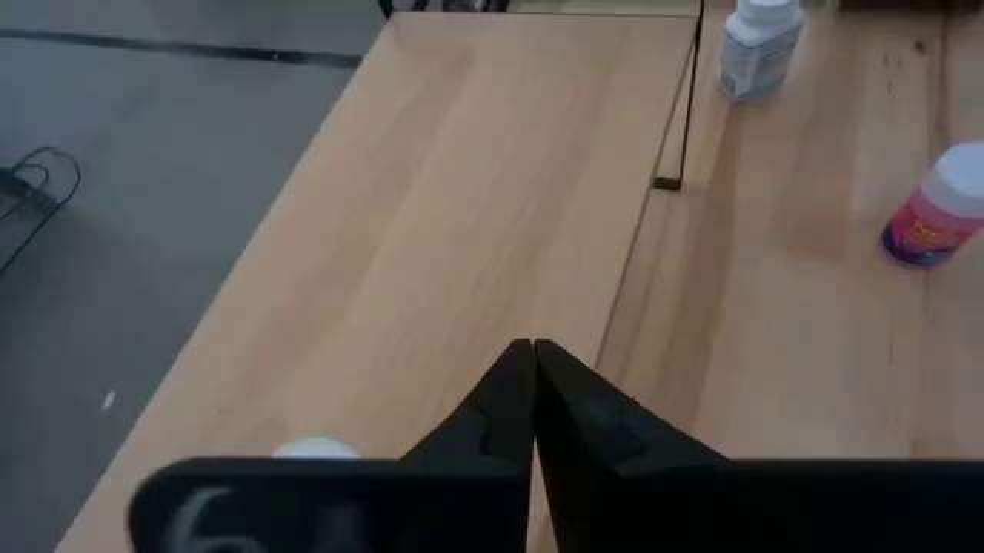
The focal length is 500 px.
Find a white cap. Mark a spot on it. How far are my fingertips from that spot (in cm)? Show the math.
Where the fingertips would meet: at (541, 368), depth ≈ 11.0 cm
White cap: at (955, 182), depth ≈ 26.2 cm
Forward = object depth − fingertip depth = 26.2 − 11.0 = 15.2 cm
Right of the fingertips ≈ 23.5 cm
Down from the fingertips ≈ -7.2 cm
Total distance = √(forward² + right² + down²) = √(15.2² + 23.5² + (-7.2)²) = 28.9 cm
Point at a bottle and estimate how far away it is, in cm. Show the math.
Pixel: (763, 28)
Opposite edges: (724, 46), (793, 53)
Apparent size = √((793 − 724)² + (53 − 46)²) = 69 px
True size ≈ 5.2 cm
Distance from the camera = focal length × true size ÷ apparent size = 500 × 5.2 ÷ 69 = 37.7 cm
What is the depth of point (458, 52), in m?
0.295
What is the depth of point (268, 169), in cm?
171.8
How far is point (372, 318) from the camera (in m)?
0.227
